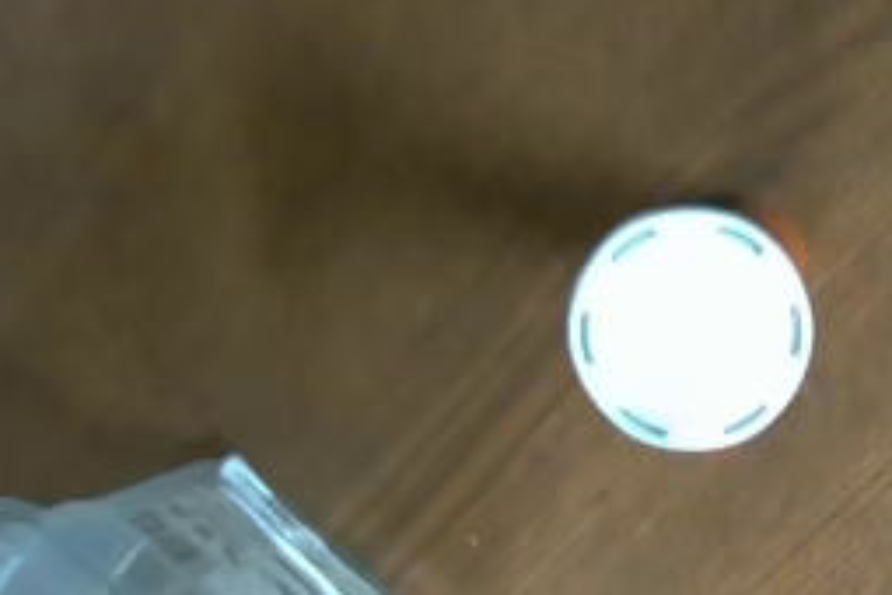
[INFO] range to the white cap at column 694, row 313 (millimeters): 283
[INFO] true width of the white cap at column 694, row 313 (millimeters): 61
